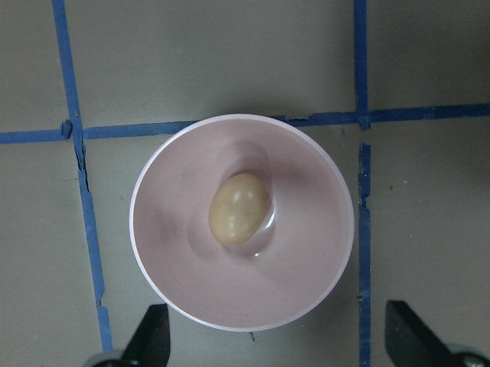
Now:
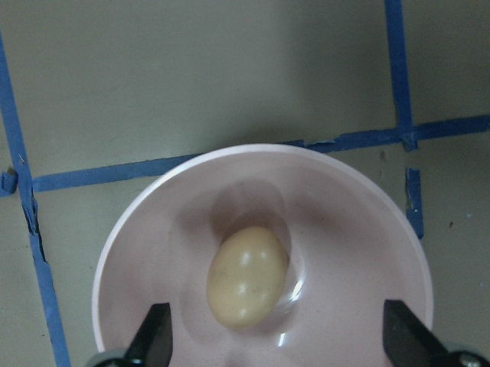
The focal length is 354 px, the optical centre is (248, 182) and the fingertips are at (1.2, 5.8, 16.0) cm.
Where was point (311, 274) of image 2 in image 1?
[283, 214]
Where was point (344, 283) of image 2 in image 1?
[305, 221]
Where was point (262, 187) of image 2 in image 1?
[251, 147]
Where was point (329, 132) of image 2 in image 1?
[305, 111]
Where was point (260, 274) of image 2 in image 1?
[247, 209]
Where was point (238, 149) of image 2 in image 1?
[232, 116]
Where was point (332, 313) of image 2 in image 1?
[295, 242]
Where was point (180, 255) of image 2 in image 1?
[189, 192]
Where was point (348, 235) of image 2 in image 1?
[310, 189]
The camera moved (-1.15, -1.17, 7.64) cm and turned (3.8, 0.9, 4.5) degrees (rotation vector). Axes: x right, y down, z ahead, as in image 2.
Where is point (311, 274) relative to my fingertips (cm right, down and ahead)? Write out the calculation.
Match in image 1: (283, 214)
Lens distortion: small
Without the rotation = (283, 214) rotated by (-3.8, -0.9, -4.5) degrees = (281, 235)
Parallax in y = 235 - 274 = -39 px
Pixels from centre = 235 - 182 = 53 px
Depth = (focal length · move down - pixels from centre · move ahead) / parallax = (354 · (-1.17) - 53 · 7.64) / (-39) = (-414.18 - 404.92) / (-39) = -819.1 / (-39) = 21.0 cm
Right of the camera = (x - centre x) · depth / focal length = (311 - 248) · 21.0 / 354 = 3.7 cm
Down from the camera = (y - centre y) · depth / focal length = (274 - 182) · 21.0 / 354 = 5.5 cm
Offset = (right, down, depth) - fingertips = (3.7, 5.5, 21.0) - (1.2, 5.8, 16.0) = (2.5, -0.3, 5.0) cm
Between the fingers? no
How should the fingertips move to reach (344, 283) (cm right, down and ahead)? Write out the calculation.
Match in image 1: (305, 221)
Lens distortion: small
Without the rotation = (305, 221) rotated by (-3.8, -0.9, -4.5) degrees = (304, 240)
Parallax in y = 240 - 283 = -43 px
Pixels from centre = 240 - 182 = 58 px
Depth = (focal length · move down - pixels from centre · move ahead) / parallax = (354 · (-1.17) - 58 · 7.64) / (-43) = (-414.18 - 443.12) / (-43) = -857.3 / (-43) = 19.9 cm
Right of the camera = (x - centre x) · depth / focal length = (344 - 248) · 19.9 / 354 = 5.4 cm
Down from the camera = (y - centre y) · depth / focal length = (283 - 182) · 19.9 / 354 = 5.7 cm
Offset = (right, down, depth) - fingertips = (5.4, 5.7, 19.9) - (1.2, 5.8, 16.0) = (4.2, -0.1, 3.9) cm
Between the fingers? no
